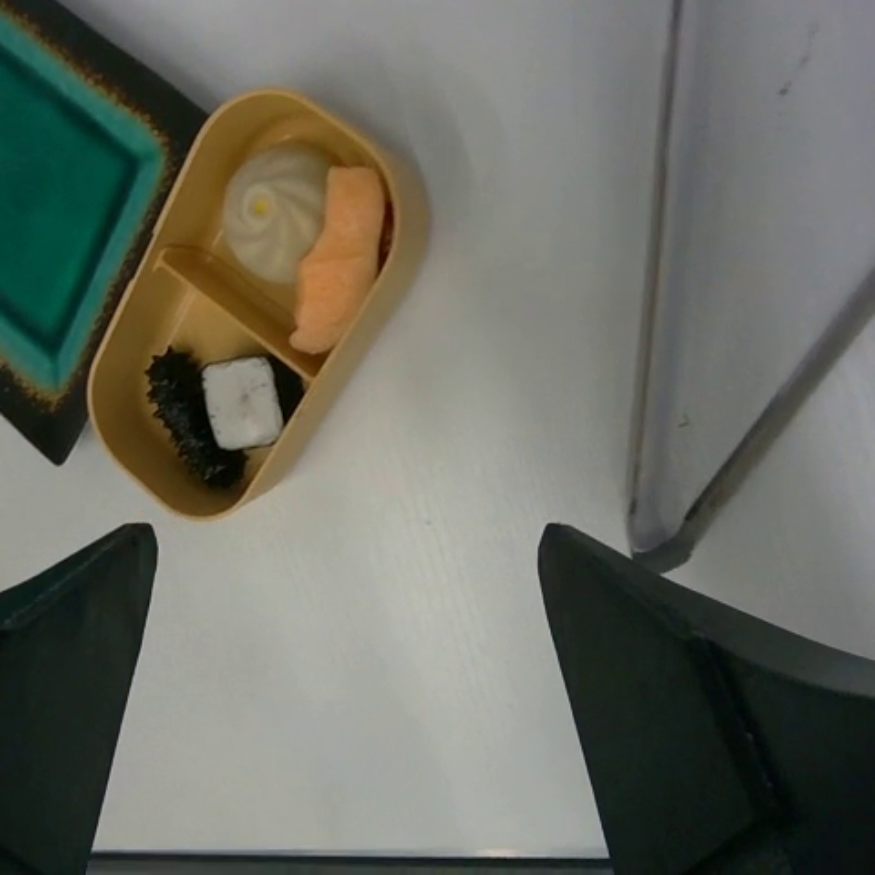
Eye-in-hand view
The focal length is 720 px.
[INFO] fingertip distance (the plate at (20, 155)): 0.332 meters.
